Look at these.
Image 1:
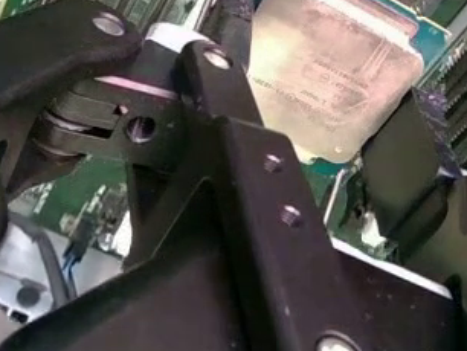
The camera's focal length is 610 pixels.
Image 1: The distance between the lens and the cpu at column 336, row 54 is 13.9 centimetres.
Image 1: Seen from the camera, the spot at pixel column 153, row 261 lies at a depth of 7.5 centimetres.
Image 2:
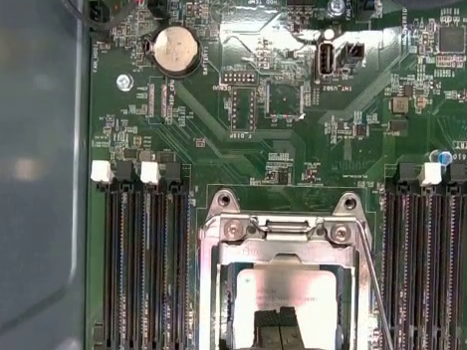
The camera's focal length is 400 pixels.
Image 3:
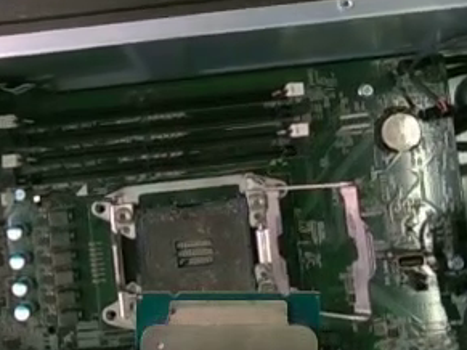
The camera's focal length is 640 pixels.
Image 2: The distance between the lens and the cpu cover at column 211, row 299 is 17.7 centimetres.
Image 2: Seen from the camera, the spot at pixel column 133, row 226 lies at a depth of 17.8 centimetres.
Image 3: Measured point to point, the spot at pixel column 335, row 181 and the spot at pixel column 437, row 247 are 6.3 centimetres apart.
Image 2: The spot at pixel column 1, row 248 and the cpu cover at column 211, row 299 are 8.6 centimetres apart.
